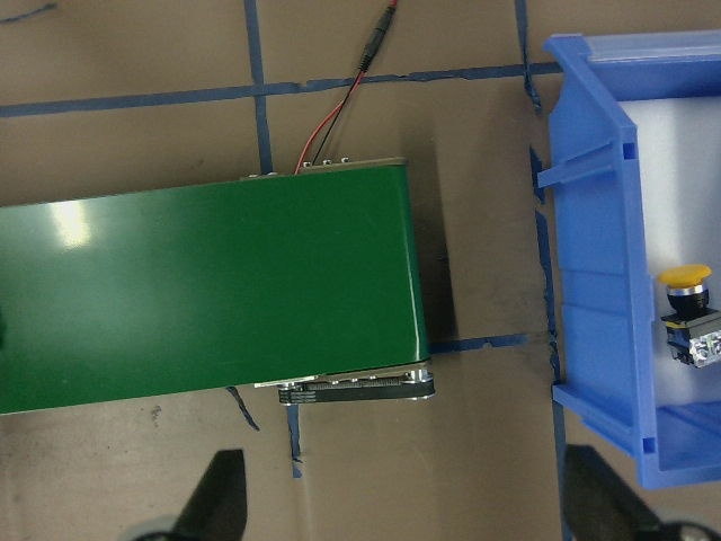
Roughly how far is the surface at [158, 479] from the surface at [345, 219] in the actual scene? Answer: 284 millimeters
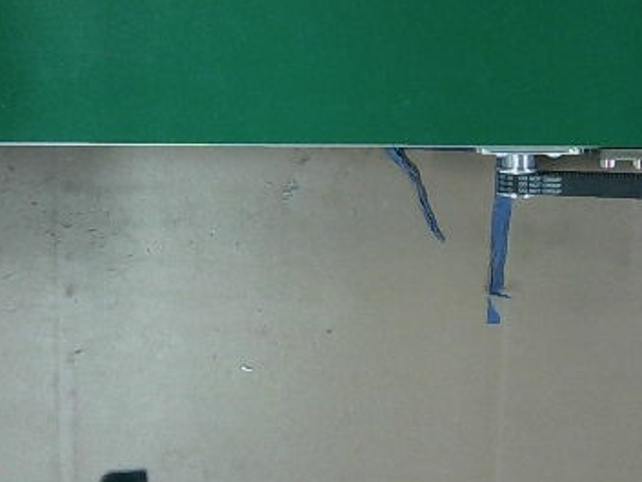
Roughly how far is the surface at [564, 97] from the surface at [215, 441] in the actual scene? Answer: 279 millimeters
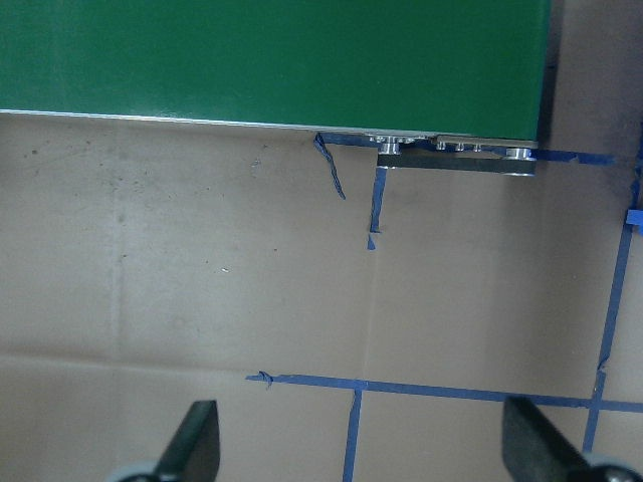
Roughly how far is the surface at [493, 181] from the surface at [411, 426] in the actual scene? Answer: 257 millimeters
